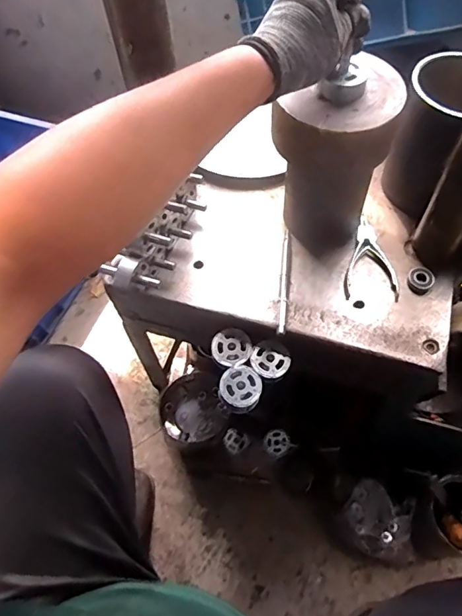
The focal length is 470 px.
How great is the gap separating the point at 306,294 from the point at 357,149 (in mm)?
205

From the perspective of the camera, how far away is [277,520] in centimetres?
90.9

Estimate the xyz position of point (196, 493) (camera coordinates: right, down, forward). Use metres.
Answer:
(-0.060, 0.351, 0.945)

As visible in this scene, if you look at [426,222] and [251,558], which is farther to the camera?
[251,558]

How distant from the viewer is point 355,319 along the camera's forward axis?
605 mm

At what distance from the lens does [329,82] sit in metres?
0.483

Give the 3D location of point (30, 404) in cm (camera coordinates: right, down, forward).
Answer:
(-22.0, 10.5, 55.7)

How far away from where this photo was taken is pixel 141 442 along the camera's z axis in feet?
3.228

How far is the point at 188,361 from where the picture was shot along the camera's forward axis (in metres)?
1.047

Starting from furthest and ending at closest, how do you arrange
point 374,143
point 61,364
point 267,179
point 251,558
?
point 251,558, point 267,179, point 61,364, point 374,143

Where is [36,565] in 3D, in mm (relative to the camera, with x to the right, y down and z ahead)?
(-204, 271, 546)

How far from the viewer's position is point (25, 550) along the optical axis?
0.545 m

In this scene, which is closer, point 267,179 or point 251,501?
point 267,179

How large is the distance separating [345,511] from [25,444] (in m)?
0.549

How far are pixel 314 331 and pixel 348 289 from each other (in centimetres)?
8.0

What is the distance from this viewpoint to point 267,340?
62.9 centimetres

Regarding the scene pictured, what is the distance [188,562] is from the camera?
34.85 inches

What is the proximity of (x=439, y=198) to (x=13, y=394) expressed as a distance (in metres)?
0.551

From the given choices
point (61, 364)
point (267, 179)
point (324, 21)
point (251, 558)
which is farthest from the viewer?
point (251, 558)

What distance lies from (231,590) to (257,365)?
47.9 cm

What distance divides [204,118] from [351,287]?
0.362m

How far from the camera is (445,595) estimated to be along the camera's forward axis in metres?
0.467
